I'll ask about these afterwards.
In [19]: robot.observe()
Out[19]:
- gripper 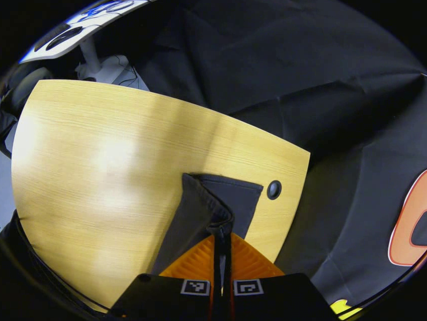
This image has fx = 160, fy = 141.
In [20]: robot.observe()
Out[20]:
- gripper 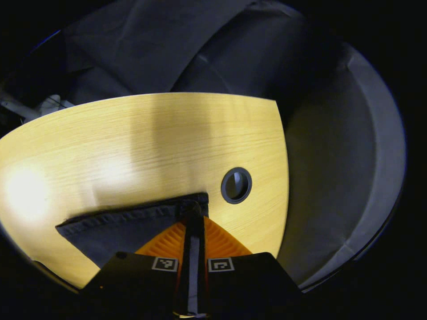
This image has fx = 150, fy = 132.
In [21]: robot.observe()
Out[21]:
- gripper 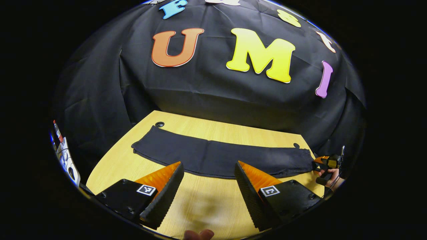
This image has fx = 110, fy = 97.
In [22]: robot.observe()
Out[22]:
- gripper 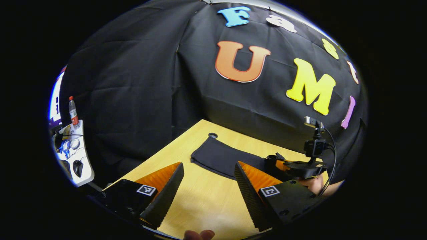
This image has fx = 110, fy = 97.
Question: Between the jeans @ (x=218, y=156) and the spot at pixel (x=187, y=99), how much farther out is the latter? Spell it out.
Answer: two hundred eighty-three millimetres

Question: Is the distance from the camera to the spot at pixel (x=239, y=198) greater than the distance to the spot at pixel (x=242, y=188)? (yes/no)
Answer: yes

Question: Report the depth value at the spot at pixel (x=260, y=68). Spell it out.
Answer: four hundred sixty-five millimetres

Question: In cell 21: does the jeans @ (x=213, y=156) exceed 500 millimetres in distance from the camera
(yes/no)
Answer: no

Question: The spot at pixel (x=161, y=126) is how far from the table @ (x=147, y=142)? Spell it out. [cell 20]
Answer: thirty-three millimetres

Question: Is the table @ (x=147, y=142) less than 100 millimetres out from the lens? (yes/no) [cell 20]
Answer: no

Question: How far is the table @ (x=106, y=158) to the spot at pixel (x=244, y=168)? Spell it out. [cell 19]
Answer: two hundred ninety millimetres

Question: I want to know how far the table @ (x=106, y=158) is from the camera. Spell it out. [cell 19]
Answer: two hundred forty-seven millimetres

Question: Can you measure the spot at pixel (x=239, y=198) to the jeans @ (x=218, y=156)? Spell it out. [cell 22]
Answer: two hundred fifteen millimetres

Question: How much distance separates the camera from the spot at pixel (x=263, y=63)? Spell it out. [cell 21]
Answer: three hundred ninety-four millimetres

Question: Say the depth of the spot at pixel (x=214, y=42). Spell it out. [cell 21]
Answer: three hundred seventy-six millimetres

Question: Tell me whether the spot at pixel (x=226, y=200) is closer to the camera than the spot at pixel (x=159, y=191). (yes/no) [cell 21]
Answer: no

